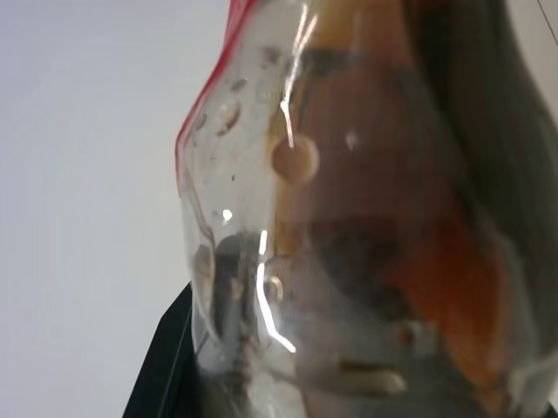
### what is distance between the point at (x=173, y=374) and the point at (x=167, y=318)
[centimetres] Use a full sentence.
The point at (x=173, y=374) and the point at (x=167, y=318) are 1.1 cm apart.

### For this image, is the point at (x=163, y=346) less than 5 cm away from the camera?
no

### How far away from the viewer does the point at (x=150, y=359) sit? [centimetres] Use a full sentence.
The point at (x=150, y=359) has a depth from the camera of 6.7 cm.

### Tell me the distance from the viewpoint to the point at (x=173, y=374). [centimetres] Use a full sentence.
Relative to the camera, the point at (x=173, y=374) sits at a depth of 6.5 cm.

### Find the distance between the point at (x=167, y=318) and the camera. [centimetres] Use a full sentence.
Measured from the camera, the point at (x=167, y=318) is 7.1 cm away.

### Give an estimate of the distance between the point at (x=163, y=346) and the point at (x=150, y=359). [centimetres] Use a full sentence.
The straight-line distance between the point at (x=163, y=346) and the point at (x=150, y=359) is 0.3 cm.

